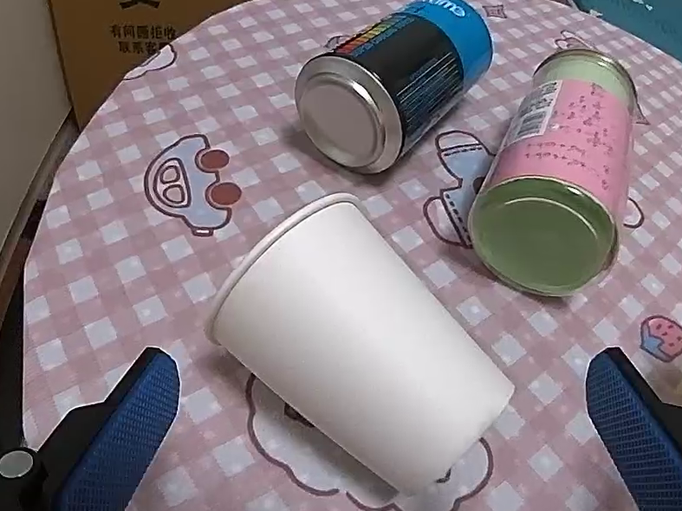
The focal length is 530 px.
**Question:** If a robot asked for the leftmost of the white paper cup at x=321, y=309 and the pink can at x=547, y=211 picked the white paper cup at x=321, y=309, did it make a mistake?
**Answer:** No.

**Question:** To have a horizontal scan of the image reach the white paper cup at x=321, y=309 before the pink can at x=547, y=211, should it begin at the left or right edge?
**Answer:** Left.

